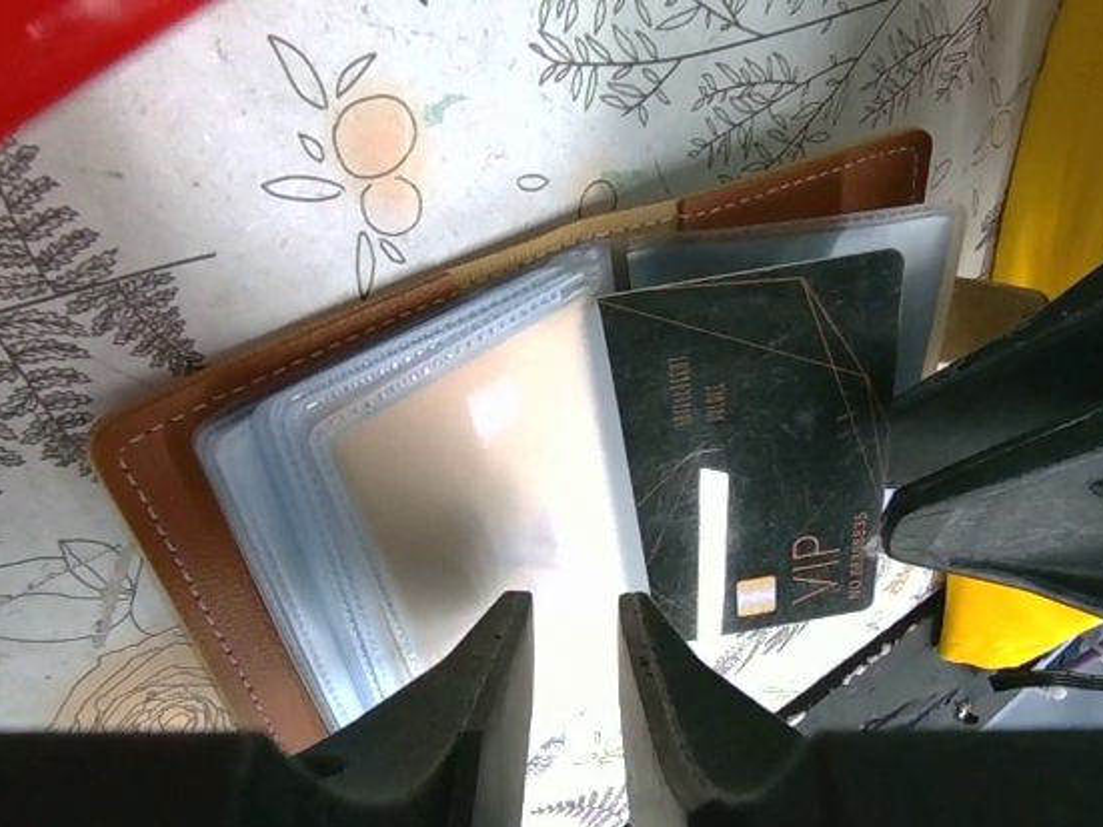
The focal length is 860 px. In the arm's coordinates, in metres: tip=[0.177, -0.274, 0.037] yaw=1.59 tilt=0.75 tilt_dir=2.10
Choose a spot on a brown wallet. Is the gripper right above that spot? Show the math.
Brown wallet: pixel (865, 179)
Going straight down, the gripper lands at: (520, 553)
Gap right in the picture ≈ 0.088 m
Gap up in the picture ≈ 0.058 m
Picture right, in the arm's axes = (cos(yaw), sin(yaw)) = (cos(1.59), sin(1.59)) = (-0.019, 1.000)
Picture up, in the arm's axes = (-sin(yaw), cos(yaw)) = (-1.000, -0.019)
Move = gap right · picture right + gap up · picture up = 0.088 · (-0.019, 1.000) + 0.058 · (-1.000, -0.019) = (-0.060, 0.087) m
Target = tip + move = (0.177, -0.274) + (-0.060, 0.087) = (0.117, -0.187) m
Length of the move = √((-0.060)² + 0.087²) = 0.106 m
Lined up (within 0.02 m)? 0.106 ≥ 0.02, so no
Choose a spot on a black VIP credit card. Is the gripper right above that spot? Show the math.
Black VIP credit card: pixel (747, 351)
Going straight down, the gripper lands at: (520, 553)
Gap right in the picture ≈ 0.040 m
Gap up in the picture ≈ 0.035 m
Picture right, in the arm's axes = (cos(yaw), sin(yaw)) = (cos(1.59), sin(1.59)) = (-0.019, 1.000)
Picture up, in the arm's axes = (-sin(yaw), cos(yaw)) = (-1.000, -0.019)
Move = gap right · picture right + gap up · picture up = 0.040 · (-0.019, 1.000) + 0.035 · (-1.000, -0.019) = (-0.036, 0.039) m
Target = tip + move = (0.177, -0.274) + (-0.036, 0.039) = (0.141, -0.235) m
Length of the move = √((-0.036)² + 0.039²) = 0.053 m
Lined up (within 0.02 m)? 0.053 ≥ 0.02, so no
